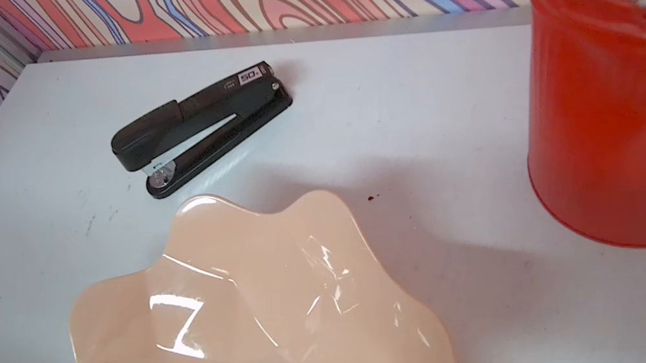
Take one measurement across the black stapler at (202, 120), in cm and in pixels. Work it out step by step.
Real size ≈ 14.0 cm
Opposite edges: (132, 171), (272, 71)
Size in pixels = √((272 - 132)² + (171 - 71)²) = 172 px
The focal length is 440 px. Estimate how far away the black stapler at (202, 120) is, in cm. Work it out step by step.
Depth = focal length · real size / size in pixels = 440 · 14.0 / 172 = 35.8 cm
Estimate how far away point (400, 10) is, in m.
0.40
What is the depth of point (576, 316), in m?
0.23
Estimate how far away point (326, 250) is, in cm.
25.7
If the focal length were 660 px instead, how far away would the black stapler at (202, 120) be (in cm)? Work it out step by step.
Depth = focal length · real size / size in pixels = 660 · 14.0 / 172 = 53.7 cm
